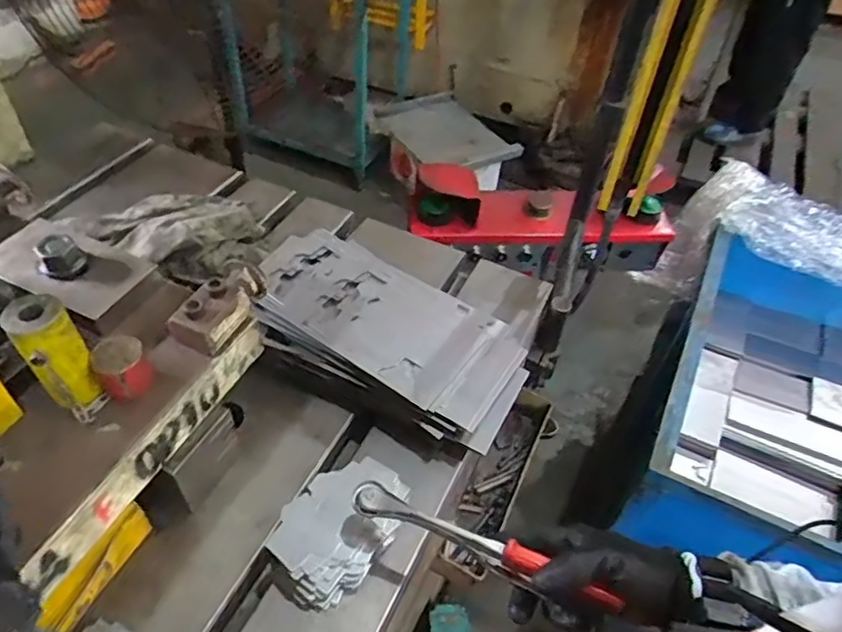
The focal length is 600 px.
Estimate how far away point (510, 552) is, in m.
0.45
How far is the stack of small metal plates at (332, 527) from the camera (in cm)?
53.6
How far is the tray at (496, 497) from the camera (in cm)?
90.5
